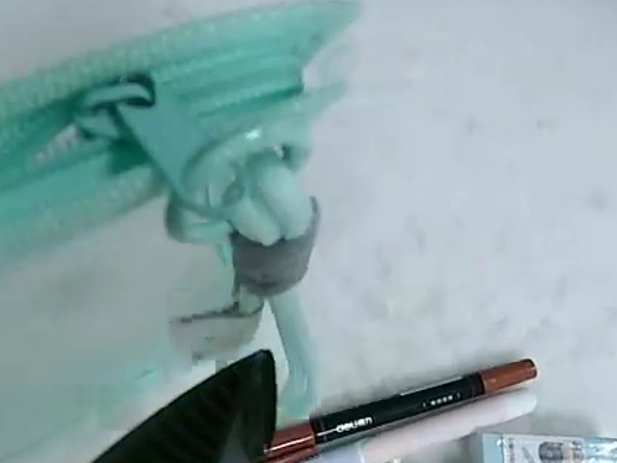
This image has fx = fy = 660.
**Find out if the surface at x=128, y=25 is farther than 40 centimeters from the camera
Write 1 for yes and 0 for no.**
0

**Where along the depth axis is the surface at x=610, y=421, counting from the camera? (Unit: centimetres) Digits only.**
29.0

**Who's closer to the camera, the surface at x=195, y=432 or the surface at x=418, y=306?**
surface at x=195, y=432

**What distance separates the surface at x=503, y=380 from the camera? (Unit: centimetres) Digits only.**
28.8

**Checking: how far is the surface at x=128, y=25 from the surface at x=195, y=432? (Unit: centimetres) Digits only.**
28.0

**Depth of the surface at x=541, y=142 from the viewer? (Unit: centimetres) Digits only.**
33.4

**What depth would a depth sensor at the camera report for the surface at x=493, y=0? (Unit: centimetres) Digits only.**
36.0

